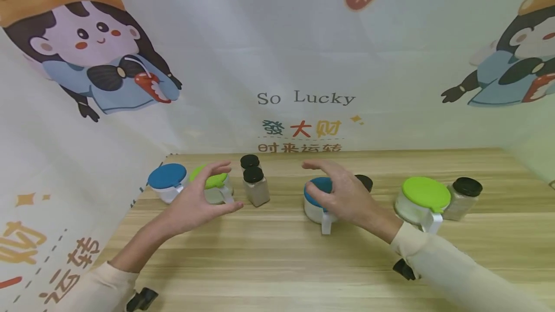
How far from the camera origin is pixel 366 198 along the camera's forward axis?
0.339 m

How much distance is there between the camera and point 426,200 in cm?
41.6

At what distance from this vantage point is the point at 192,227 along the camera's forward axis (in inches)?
13.20

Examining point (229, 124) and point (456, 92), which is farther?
point (229, 124)

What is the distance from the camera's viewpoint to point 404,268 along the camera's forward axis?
33.3 cm

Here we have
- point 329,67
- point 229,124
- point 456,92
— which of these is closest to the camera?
point 329,67

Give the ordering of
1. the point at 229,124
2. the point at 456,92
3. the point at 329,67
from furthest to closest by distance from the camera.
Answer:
the point at 229,124 > the point at 456,92 > the point at 329,67

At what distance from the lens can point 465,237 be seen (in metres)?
0.431

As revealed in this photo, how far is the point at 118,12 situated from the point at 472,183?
2.393ft

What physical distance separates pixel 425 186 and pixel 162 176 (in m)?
0.552

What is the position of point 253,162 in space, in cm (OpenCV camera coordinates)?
(-7.0, 1.8, 51.6)

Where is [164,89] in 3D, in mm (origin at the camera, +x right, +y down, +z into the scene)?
(-277, -170, 518)

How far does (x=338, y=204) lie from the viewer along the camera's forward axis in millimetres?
338

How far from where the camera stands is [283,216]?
0.499m

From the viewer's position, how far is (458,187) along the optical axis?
1.392ft

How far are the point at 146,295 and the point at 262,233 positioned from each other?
214 mm

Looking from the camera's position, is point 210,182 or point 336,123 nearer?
point 210,182

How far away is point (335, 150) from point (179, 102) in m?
0.446

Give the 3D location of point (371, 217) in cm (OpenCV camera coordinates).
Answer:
(12.6, 10.0, 32.2)

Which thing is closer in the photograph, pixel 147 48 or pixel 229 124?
pixel 147 48

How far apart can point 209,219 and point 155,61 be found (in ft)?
1.243

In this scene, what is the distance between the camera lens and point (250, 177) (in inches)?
19.38

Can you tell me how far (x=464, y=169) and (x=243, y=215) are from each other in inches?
22.43
